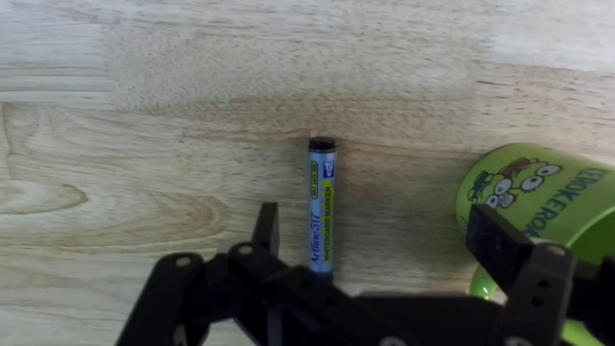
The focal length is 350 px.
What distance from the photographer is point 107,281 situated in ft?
0.846

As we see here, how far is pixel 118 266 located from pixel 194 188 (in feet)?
0.279

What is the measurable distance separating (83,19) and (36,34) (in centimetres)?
3.0

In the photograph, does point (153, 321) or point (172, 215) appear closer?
point (153, 321)

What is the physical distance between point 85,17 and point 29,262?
0.577 feet

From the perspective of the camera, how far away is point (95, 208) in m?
0.240

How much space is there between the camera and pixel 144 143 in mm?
227

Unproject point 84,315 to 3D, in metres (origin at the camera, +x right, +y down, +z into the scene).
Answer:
(-0.169, 0.106, 0.266)

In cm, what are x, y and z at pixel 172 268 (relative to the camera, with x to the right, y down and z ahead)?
(-4.0, 2.8, 10.4)

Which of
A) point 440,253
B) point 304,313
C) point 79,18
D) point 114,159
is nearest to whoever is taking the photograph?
point 304,313

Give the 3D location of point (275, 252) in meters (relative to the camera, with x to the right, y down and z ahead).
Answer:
(-0.013, 0.031, 0.139)

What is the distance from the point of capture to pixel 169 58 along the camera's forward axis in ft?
0.697

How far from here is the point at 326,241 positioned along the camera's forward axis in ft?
0.764

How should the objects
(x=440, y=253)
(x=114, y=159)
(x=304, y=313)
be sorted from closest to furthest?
(x=304, y=313)
(x=114, y=159)
(x=440, y=253)

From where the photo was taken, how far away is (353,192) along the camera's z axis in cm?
23.9

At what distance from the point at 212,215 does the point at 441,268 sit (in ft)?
0.555

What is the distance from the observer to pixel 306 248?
9.90 inches

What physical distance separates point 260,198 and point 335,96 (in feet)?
0.277

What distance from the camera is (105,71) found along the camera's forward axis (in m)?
0.214

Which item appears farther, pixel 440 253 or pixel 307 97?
pixel 440 253

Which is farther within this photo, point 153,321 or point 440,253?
point 440,253

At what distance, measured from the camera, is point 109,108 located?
221 millimetres

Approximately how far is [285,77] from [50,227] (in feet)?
0.630
